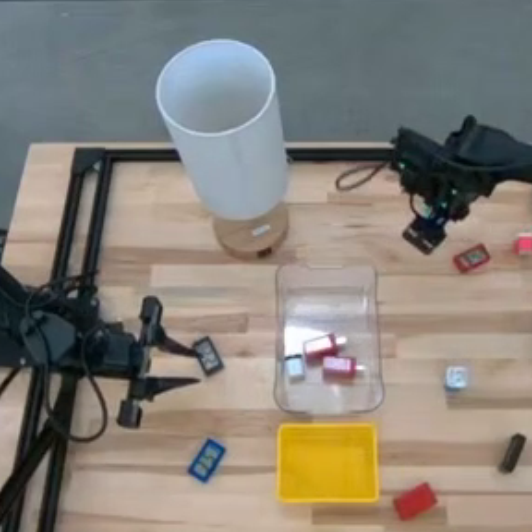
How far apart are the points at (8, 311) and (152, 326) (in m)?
0.194
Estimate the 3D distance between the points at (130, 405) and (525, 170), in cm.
59.9
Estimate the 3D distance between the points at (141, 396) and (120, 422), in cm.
4.0
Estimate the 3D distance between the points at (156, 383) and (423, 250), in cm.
44.7
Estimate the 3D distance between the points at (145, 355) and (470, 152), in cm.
52.8
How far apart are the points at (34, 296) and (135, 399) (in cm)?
20.4
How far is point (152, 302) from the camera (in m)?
0.835
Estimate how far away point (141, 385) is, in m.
0.802
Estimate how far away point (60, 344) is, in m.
0.740
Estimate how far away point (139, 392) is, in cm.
79.9
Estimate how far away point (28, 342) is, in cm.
74.1
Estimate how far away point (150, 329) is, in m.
0.842
